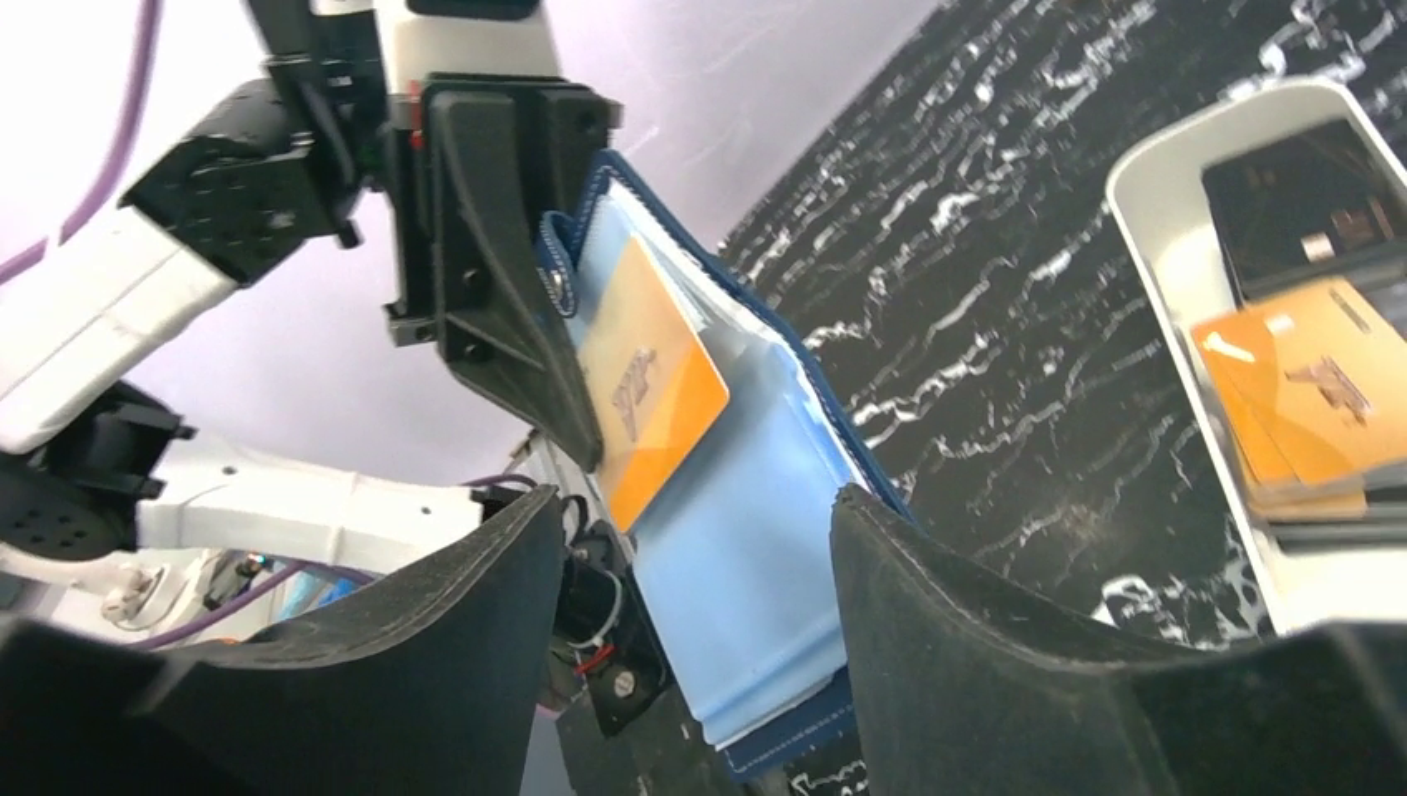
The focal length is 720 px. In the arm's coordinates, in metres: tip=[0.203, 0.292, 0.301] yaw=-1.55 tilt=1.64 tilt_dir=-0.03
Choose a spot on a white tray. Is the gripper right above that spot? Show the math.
White tray: pixel (1346, 584)
Spot straight below the gripper: (796, 582)
Error right in the picture ≈ 0.120 m
Error up in the picture ≈ 0.060 m
Picture right, in the arm's axes = (cos(yaw), sin(yaw)) = (cos(-1.55), sin(-1.55)) = (0.021, -1.000)
Picture up, in the arm's axes = (-sin(yaw), cos(yaw)) = (1.000, 0.021)
Move = error right · picture right + error up · picture up = 0.120 · (0.021, -1.000) + 0.060 · (1.000, 0.021) = (0.063, -0.119) m
Target = tip + move = (0.203, 0.292) + (0.063, -0.119) = (0.266, 0.173) m
Distance to move = √(0.063² + (-0.119)²) = 0.135 m
Lined up (within 0.02 m)? 0.135 ≥ 0.02, so no
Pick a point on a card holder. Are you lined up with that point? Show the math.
Card holder: pixel (730, 531)
Spot straight below the gripper: (796, 582)
Error right in the picture ≈ -0.016 m
Error up in the picture ≈ 0.019 m
Picture right, in the arm's axes = (cos(yaw), sin(yaw)) = (cos(-1.55), sin(-1.55)) = (0.021, -1.000)
Picture up, in the arm's axes = (-sin(yaw), cos(yaw)) = (1.000, 0.021)
Move = error right · picture right + error up · picture up = -0.016 · (0.021, -1.000) + 0.019 · (1.000, 0.021) = (0.019, 0.016) m
Target = tip + move = (0.203, 0.292) + (0.019, 0.016) = (0.222, 0.308) m
Distance to move = √(0.019² + 0.016²) = 0.025 m
Lined up (within 0.02 m)? 0.025 ≥ 0.02, so no
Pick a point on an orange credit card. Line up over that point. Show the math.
Orange credit card: pixel (657, 388)
Spot straight below the gripper: (796, 582)
Error right in the picture ≈ -0.014 m
Error up in the picture ≈ 0.047 m
Picture right, in the arm's axes = (cos(yaw), sin(yaw)) = (cos(-1.55), sin(-1.55)) = (0.021, -1.000)
Picture up, in the arm's axes = (-sin(yaw), cos(yaw)) = (1.000, 0.021)
Move = error right · picture right + error up · picture up = -0.014 · (0.021, -1.000) + 0.047 · (1.000, 0.021) = (0.047, 0.015) m
Target = tip + move = (0.203, 0.292) + (0.047, 0.015) = (0.250, 0.307) m
Distance to move = √(0.047² + 0.015²) = 0.049 m
Already lined up (within 0.02 m)? 0.049 ≥ 0.02, so no
